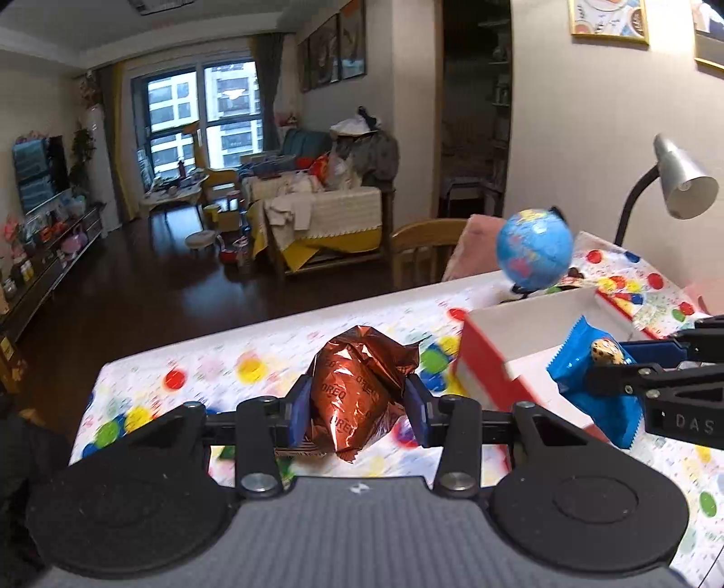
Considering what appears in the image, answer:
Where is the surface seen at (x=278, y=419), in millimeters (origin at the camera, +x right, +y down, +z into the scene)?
(-24, 36, 97)

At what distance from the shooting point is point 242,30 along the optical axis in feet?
9.74

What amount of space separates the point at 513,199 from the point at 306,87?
10.794 ft

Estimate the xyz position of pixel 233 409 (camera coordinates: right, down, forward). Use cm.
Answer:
(-17.0, 14.6, 42.1)

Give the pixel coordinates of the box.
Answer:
(498, 344)

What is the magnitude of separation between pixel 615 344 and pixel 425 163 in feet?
7.23

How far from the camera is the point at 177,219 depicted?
352.9 cm

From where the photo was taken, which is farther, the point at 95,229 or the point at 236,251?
the point at 95,229

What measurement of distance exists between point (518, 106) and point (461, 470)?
136.2 centimetres

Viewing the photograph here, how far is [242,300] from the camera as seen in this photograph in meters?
2.06

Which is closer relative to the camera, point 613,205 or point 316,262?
point 613,205

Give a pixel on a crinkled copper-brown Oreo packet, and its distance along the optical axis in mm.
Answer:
[358, 389], 142 mm

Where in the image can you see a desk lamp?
[679,181]

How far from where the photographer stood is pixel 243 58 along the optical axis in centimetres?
350.8

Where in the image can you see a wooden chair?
(426,249)

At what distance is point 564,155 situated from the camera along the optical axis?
0.92 metres

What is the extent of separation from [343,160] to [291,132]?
92.34 inches

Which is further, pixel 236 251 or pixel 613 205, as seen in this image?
pixel 236 251

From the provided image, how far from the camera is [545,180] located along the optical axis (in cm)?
103.1

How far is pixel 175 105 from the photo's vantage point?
3.62m

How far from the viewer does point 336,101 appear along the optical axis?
8.880ft
